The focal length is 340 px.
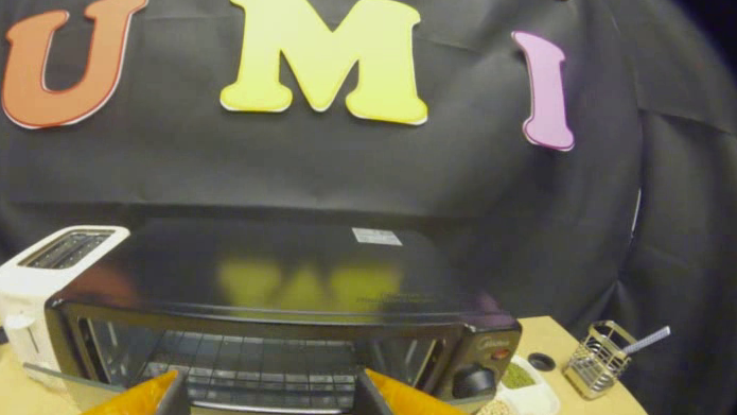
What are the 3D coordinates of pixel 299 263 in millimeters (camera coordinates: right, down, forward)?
(-55, 51, 266)

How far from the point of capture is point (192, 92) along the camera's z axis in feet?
1.49

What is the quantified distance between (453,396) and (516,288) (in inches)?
22.25

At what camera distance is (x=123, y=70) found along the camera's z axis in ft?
1.33

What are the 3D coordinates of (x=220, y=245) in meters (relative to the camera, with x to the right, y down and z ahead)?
(-0.130, 0.038, 0.279)

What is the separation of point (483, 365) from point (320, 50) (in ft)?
1.77

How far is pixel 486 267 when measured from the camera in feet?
2.18

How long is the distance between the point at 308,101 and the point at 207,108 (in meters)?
0.16

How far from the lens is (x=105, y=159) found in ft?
1.38

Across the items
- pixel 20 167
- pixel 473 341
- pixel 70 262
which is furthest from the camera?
pixel 20 167

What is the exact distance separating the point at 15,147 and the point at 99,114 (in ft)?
0.63

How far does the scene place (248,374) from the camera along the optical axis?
11.51 inches

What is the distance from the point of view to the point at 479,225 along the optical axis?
637 mm

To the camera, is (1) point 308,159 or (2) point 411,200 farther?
(2) point 411,200

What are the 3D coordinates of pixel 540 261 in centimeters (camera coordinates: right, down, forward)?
(40.8, 12.2, 70.8)

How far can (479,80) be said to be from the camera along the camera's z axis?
592mm

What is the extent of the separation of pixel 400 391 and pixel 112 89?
0.59 metres

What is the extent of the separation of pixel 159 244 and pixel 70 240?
0.18 m

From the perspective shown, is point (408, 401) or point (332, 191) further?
point (332, 191)

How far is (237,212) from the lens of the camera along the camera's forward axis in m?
0.50

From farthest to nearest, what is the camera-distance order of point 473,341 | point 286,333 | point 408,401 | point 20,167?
point 20,167 > point 473,341 > point 286,333 > point 408,401

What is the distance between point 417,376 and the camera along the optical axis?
233mm

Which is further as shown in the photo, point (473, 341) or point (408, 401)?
point (473, 341)
